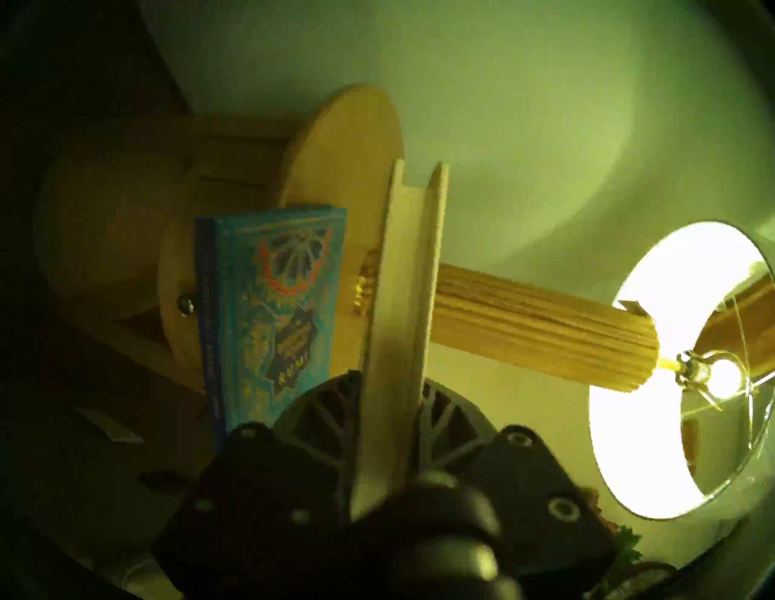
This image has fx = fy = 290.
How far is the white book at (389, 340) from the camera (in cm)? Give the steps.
Real size: about 2.2 cm
Edge pixels: (365, 337), (428, 345)
Size in pixels = sqrt((428 - 365)^2 + (345 - 337)^2) = 64 px
Depth = focal length * real size / size in pixels = 290 * 2.2 / 64 = 10.0 cm
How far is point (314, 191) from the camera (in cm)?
23.9
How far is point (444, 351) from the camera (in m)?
1.24
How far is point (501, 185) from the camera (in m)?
0.63
